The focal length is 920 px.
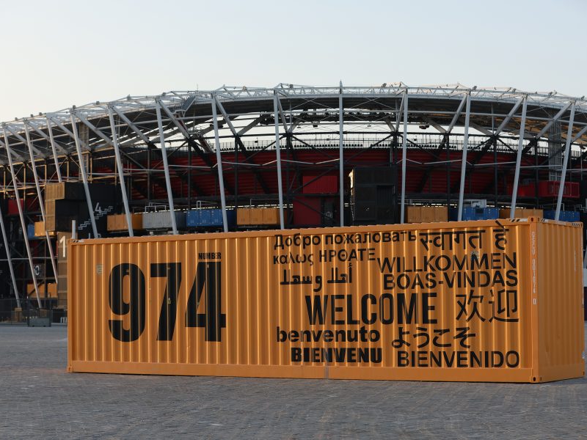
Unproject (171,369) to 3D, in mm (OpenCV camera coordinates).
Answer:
(-2898, 3559, 21905)

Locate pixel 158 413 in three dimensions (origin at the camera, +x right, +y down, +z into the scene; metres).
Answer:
(-2.11, 3.04, 14.48)

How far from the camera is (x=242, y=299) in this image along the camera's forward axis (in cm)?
2142

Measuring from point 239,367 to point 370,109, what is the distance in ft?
178

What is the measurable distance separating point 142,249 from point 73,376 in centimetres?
346

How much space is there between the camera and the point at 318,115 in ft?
253

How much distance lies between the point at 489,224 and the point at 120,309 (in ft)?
30.6

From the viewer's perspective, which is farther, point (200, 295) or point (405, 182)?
point (405, 182)

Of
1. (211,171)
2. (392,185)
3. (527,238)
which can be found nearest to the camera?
(527,238)

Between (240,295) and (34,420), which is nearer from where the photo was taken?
(34,420)

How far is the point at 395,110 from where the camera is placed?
72162 mm

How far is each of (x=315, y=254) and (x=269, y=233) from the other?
1.21 m

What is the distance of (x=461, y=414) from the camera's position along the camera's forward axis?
46.0 feet

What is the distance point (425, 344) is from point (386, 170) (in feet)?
157

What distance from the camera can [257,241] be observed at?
2144 cm

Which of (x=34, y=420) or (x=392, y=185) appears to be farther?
(x=392, y=185)

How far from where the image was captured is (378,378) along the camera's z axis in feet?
65.5

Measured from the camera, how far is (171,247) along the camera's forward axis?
22.5 m

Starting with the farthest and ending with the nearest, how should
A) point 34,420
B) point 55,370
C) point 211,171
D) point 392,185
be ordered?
point 211,171 > point 392,185 > point 55,370 > point 34,420

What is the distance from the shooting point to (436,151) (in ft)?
257

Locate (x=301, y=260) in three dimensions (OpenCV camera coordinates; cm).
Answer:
(17, 93, 2103)

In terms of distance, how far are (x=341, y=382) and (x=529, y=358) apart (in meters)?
3.92

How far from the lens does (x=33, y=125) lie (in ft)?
261
